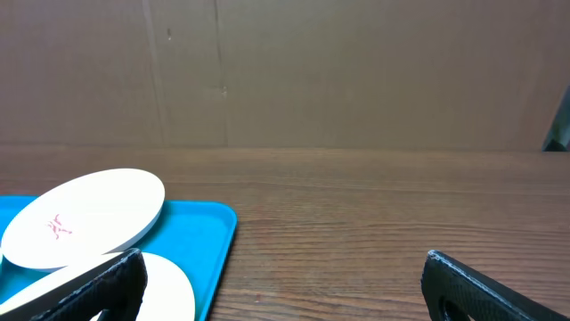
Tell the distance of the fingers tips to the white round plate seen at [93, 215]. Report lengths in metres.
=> About 0.406 m
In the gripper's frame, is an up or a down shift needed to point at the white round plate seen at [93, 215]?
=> Down
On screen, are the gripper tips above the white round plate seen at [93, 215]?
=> No
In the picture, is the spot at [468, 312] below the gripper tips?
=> Yes
